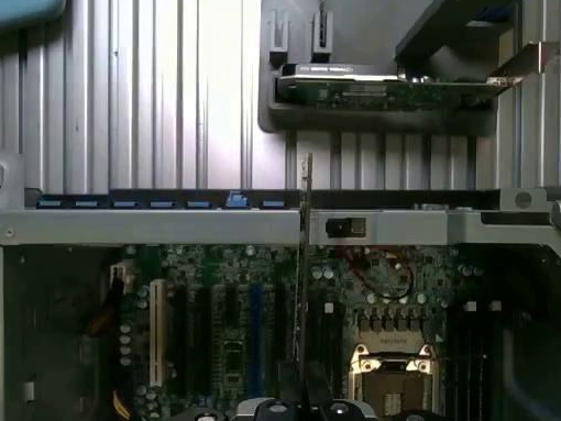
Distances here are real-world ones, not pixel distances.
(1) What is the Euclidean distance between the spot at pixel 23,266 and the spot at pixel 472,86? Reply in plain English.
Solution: They're about 30.6 cm apart.
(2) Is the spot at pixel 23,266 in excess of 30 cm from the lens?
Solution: no
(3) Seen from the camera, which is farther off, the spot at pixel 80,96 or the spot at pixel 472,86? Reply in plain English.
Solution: The spot at pixel 80,96 is the more distant one.
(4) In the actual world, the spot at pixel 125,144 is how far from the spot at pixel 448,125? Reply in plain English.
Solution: About 28.5 cm, straight-line.
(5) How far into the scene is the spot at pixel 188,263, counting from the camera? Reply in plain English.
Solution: It's about 36.4 cm away.
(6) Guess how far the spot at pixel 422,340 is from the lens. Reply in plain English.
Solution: Around 36.9 cm.
